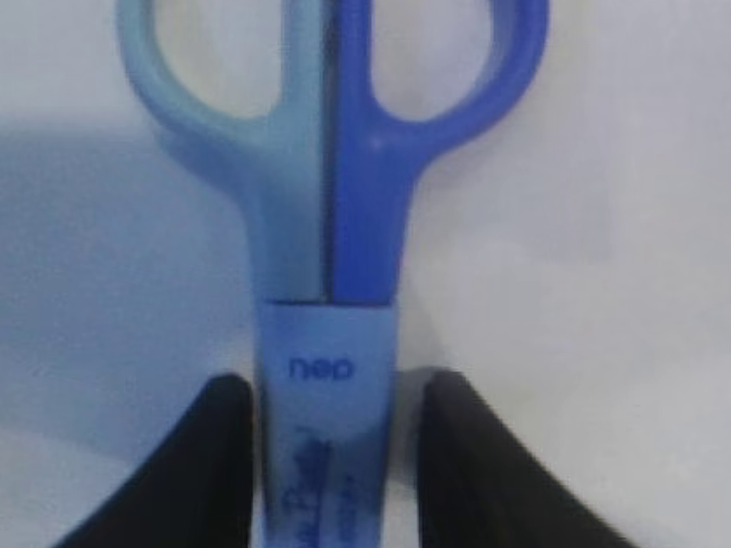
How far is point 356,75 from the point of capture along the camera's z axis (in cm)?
10.7

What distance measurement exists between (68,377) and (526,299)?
0.065 m

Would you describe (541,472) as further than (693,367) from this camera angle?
No

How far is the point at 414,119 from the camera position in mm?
114

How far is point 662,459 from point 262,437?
59 millimetres

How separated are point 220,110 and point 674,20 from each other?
61 millimetres

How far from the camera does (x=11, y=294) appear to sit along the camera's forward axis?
0.385ft

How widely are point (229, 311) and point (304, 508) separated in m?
0.028

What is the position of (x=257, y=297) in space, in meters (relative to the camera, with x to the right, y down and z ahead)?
(-0.014, 0.003, 0.114)

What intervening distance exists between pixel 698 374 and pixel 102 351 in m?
0.085

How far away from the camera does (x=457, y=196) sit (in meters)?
0.118

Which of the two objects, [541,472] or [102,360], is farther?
[102,360]

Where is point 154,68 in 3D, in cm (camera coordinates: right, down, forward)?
(-2.7, -2.6, 10.6)

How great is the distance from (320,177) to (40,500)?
64 mm

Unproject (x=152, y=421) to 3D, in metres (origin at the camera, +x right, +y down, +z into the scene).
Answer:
(-0.031, 0.021, 0.124)

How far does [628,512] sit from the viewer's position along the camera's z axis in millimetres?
133

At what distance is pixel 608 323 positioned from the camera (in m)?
0.124

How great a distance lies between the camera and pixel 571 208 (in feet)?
0.391

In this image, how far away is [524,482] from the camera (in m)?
0.091

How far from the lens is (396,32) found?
0.111 m
